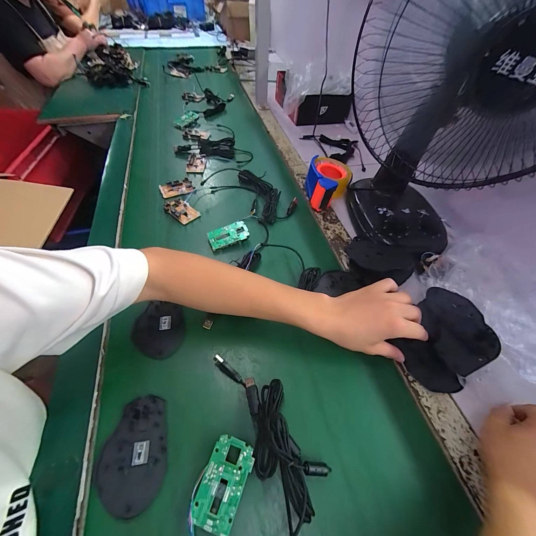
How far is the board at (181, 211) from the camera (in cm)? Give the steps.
Edges: (166, 200), (193, 220)
Real span ≈ 7.3 cm
Apparent span = √((193 - 166)² + (220 - 200)²) = 34 px
Focal length ≈ 240 px
Depth = focal length × real span / apparent span = 240 × 7.3 / 34 = 51.5 cm
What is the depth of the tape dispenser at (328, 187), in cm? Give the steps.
Edges: (334, 159), (317, 212)
Real span ≈ 12.9 cm
Apparent span = √((334 - 317)² + (212 - 159)²) = 56 px
Depth = focal length × real span / apparent span = 240 × 12.9 / 56 = 55.3 cm
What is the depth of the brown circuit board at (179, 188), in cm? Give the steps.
Edges: (160, 193), (193, 184)
Real span ≈ 8.0 cm
Apparent span = √((193 - 160)² + (193 - 184)²) = 34 px
Depth = focal length × real span / apparent span = 240 × 8.0 / 34 = 56.5 cm
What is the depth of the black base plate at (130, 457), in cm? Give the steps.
Edges: (155, 395), (115, 518)
Real span ≈ 14.8 cm
Apparent span = √((155 - 115)² + (518 - 395)²) = 129 px
Depth = focal length × real span / apparent span = 240 × 14.8 / 129 = 27.5 cm
